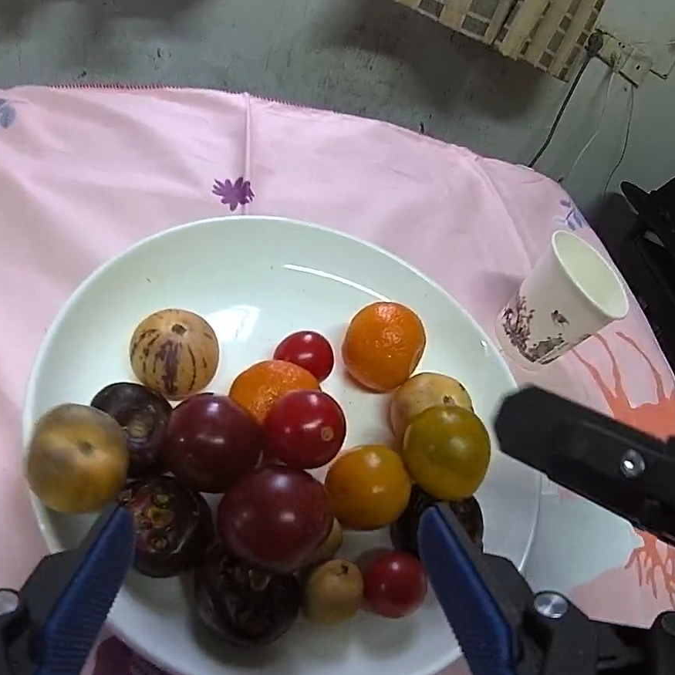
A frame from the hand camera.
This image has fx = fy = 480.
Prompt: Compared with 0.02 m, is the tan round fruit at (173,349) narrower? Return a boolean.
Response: False

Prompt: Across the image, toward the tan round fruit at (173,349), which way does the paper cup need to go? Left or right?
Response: Left

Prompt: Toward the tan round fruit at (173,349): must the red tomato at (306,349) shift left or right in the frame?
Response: Left

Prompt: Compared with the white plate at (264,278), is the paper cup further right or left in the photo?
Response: Right

